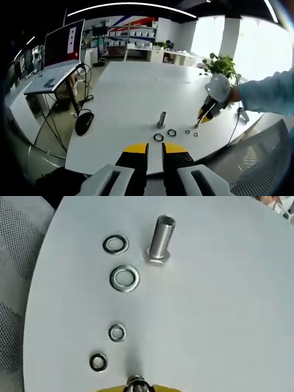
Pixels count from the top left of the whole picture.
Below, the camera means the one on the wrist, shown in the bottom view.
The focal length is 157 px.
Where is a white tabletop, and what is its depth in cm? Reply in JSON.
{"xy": [239, 325], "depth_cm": 17.7}
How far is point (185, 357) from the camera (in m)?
0.164
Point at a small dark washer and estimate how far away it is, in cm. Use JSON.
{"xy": [98, 361], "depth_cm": 16.0}
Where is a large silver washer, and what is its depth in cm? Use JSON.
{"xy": [124, 278], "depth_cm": 18.5}
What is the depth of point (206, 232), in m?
0.217
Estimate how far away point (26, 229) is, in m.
0.193
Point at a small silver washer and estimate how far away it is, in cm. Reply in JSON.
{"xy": [117, 333], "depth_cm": 16.8}
